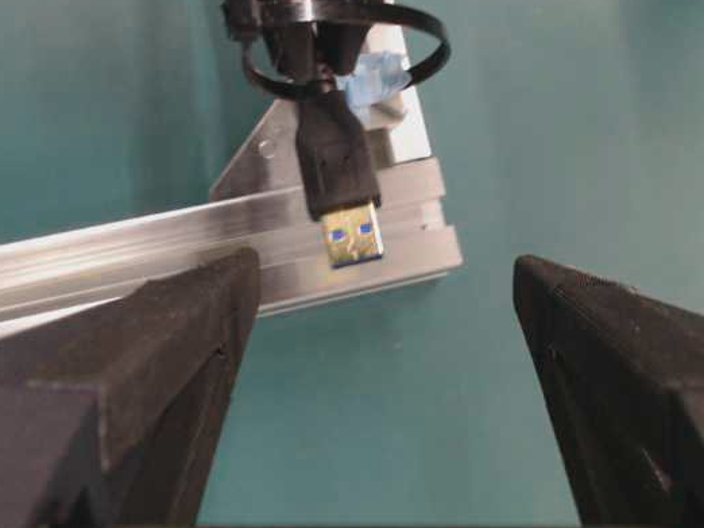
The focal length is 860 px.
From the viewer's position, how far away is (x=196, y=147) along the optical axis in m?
0.25

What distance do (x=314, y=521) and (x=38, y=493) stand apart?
0.17 metres

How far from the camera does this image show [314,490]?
0.24 m

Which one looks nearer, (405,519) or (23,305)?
(23,305)

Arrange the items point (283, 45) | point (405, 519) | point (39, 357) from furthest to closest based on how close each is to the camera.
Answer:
point (405, 519) → point (283, 45) → point (39, 357)

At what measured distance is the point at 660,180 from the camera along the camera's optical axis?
265mm

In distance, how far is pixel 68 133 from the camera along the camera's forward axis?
247 millimetres

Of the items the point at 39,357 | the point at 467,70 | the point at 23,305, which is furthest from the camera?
the point at 467,70

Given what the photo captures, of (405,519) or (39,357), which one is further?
(405,519)

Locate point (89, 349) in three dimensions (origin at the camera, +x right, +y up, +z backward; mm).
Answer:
(-31, -10, -103)

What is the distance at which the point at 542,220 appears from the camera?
259 millimetres

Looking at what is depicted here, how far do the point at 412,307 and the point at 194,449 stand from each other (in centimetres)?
12.8

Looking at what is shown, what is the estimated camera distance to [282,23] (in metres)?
0.16

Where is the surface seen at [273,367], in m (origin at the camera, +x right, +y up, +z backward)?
(-0.022, -0.029, -0.244)

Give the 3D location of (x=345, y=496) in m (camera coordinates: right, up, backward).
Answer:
(-0.002, -0.065, -0.241)

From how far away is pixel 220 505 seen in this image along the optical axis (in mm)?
237

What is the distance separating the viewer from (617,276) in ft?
0.85

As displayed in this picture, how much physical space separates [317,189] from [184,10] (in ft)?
0.34

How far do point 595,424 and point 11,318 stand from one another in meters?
0.15

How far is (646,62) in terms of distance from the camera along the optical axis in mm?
270

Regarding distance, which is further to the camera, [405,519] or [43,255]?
[405,519]

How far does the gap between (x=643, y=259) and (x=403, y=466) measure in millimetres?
96

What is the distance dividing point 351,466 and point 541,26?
14.7cm
